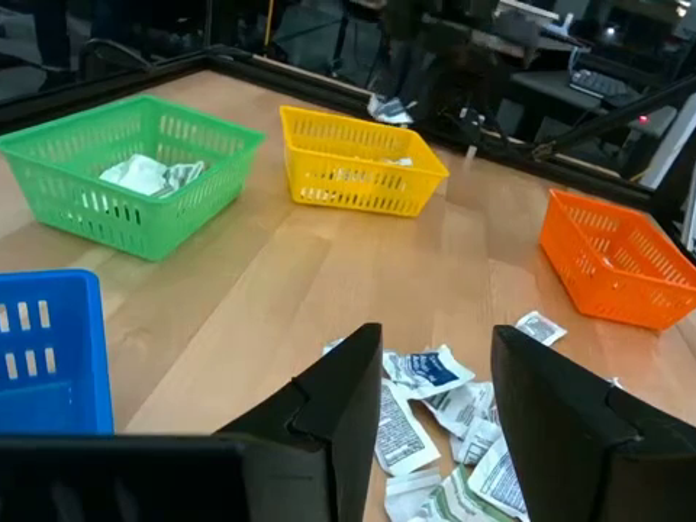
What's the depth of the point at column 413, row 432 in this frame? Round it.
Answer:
24 cm.
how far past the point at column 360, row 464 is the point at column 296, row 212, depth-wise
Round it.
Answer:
35 cm.
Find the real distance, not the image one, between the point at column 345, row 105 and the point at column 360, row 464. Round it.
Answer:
69 cm.
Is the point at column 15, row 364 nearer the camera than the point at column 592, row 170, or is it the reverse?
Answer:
The point at column 15, row 364.
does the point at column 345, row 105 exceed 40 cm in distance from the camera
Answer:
Yes.
